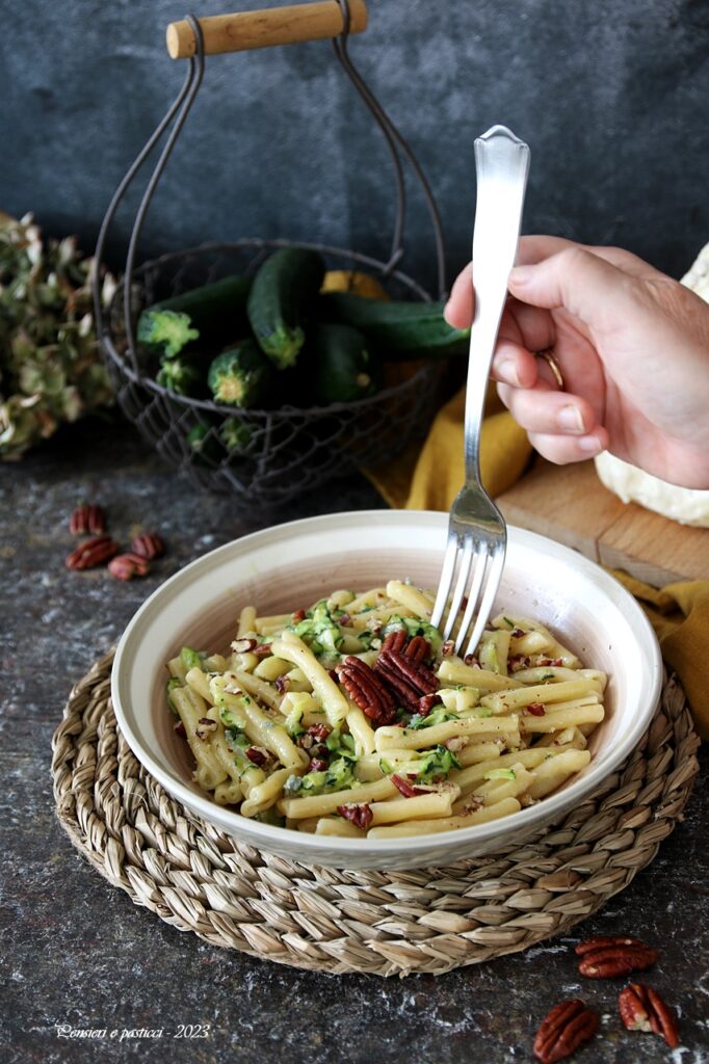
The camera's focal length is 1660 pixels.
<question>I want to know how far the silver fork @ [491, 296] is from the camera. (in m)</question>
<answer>0.631 m</answer>
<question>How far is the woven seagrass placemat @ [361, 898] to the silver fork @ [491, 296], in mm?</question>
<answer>229 mm</answer>
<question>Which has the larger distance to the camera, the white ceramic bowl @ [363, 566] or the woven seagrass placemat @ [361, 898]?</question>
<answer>the white ceramic bowl</answer>
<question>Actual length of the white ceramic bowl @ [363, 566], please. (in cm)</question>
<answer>21.6 cm</answer>
